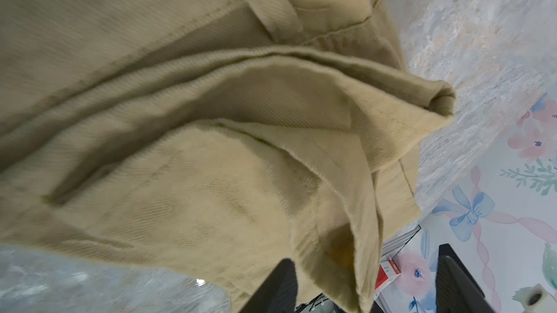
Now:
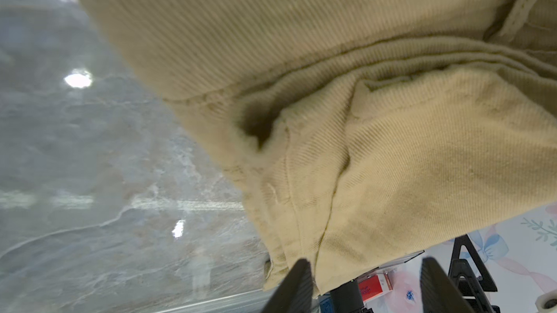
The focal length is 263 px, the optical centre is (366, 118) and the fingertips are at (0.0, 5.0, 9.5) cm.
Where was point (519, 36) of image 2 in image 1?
[306, 23]
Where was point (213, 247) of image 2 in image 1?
[151, 295]
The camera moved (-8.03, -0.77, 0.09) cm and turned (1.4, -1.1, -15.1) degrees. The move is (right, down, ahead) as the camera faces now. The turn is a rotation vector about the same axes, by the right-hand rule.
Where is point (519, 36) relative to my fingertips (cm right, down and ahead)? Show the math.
Match in image 1: (306, 23)
Lens distortion: small
Without the rotation = (306, 23) rotated by (-1.4, 1.1, 15.1) degrees = (337, 19)
Disparity in x = 337 - 519 = -182 px
Pixels from centre = 337 - 366 = -29 px
Depth = (focal length * move right - pixels from centre * move ahead) / disparity = (263 * (-8.03) - (-29) * 0.09) / (-182) = (-2111.89 - (-2.61)) / (-182) = -2109.28 / (-182) = 11.6 cm
Right of the camera ~ 6.7 cm
Down from the camera ~ -3.4 cm
Offset = (right, down, depth) - fingertips = (6.7, -3.4, 11.6) - (0.0, 5.0, 9.5) = (6.7, -8.4, 2.1) cm
If I closed now, would that point be between the fingertips? no
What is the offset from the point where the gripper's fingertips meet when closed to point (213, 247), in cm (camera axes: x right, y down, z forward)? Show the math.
Match in image 1: (151, 295)
Lens distortion: small
Without the rotation = (151, 295) rotated by (-1.4, 1.1, 15.1) degrees = (117, 240)
Disparity in x = 117 - 213 = -96 px
Pixels from centre = 117 - 366 = -249 px
Depth = (focal length * move right - pixels from centre * move ahead) / disparity = (263 * (-8.03) - (-249) * 0.09) / (-96) = (-2111.89 - (-22.41)) / (-96) = -2089.48 / (-96) = 21.8 cm
Right of the camera ~ -12.7 cm
Down from the camera ~ 10.0 cm
Offset = (right, down, depth) - fingertips = (-12.7, 10.0, 21.8) - (0.0, 5.0, 9.5) = (-12.7, 5.0, 12.3) cm
If I closed now, would that point be between the fingertips? no
